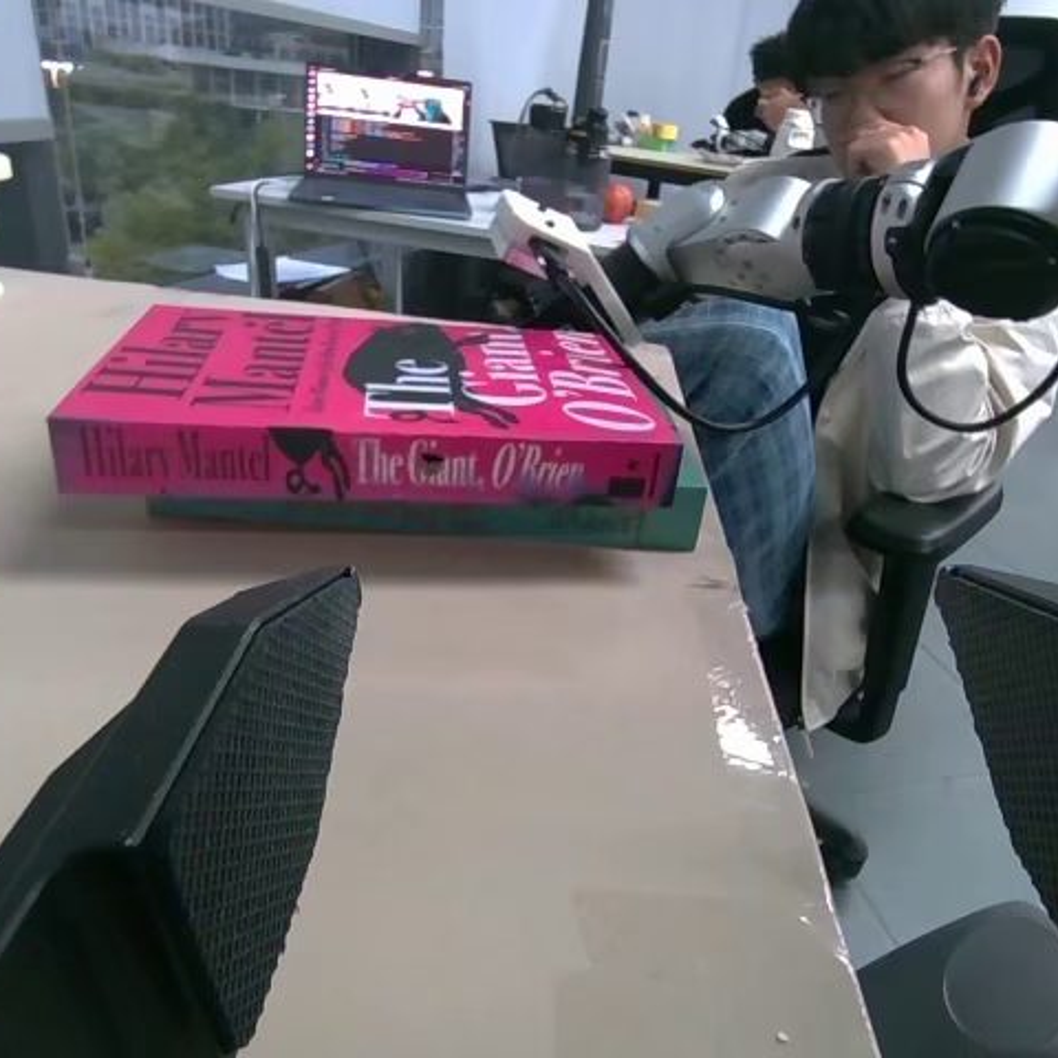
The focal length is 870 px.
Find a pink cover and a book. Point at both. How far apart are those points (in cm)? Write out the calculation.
Pink cover: at (212, 402), depth ≈ 34.9 cm
Book: at (668, 527), depth ≈ 40.2 cm
Offset in the image plane ≈ 19.6 cm
Depth offset = 40.2 - 34.9 = 5.3 cm
Total distance = √(offset in the image plane² + depth offset²) = √(19.6² + 5.3²) = 20.3 cm
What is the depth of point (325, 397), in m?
0.368
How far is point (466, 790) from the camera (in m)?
0.251
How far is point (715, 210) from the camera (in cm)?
51.5
